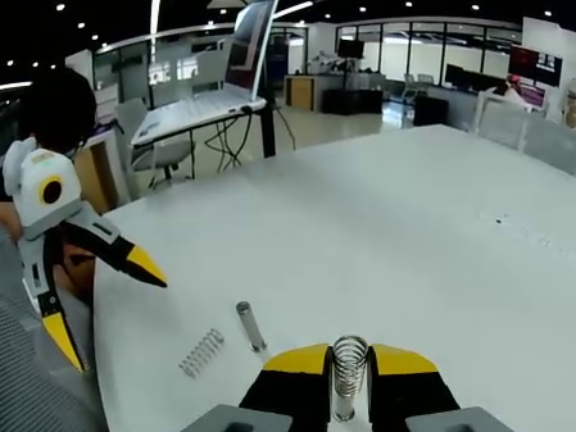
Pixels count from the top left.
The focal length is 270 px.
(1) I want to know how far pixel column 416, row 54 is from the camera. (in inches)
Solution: 182.8 in.
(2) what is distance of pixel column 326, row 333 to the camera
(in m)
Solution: 0.234 m.
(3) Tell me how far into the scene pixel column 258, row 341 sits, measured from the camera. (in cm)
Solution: 22.0 cm.
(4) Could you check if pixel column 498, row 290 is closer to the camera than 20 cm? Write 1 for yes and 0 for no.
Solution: 0
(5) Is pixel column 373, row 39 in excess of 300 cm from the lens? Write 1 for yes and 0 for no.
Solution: 1
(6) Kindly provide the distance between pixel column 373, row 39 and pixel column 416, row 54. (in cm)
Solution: 101.8 cm.
